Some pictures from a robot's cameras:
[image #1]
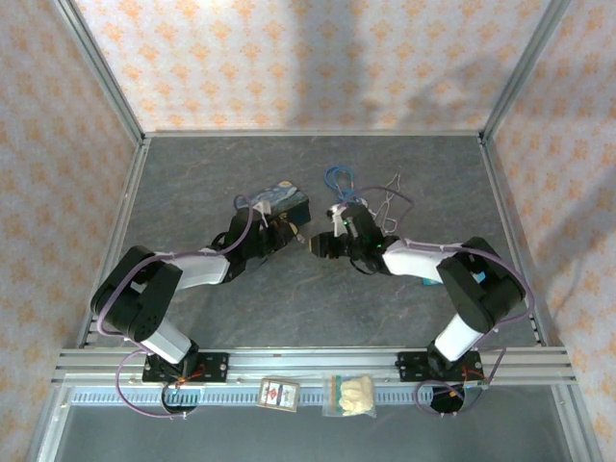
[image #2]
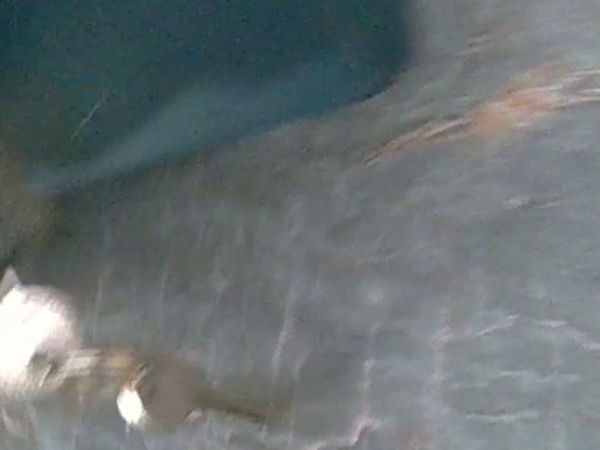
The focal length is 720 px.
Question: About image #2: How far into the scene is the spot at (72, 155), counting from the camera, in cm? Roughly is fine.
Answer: approximately 12 cm

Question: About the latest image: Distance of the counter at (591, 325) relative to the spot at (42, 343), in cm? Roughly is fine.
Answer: approximately 10 cm

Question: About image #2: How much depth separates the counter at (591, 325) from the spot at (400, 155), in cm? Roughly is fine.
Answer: approximately 3 cm

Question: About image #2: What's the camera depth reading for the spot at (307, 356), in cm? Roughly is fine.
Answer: approximately 16 cm

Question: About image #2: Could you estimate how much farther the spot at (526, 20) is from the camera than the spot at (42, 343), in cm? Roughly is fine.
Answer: approximately 5 cm

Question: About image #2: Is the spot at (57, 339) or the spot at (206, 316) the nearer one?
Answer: the spot at (57, 339)

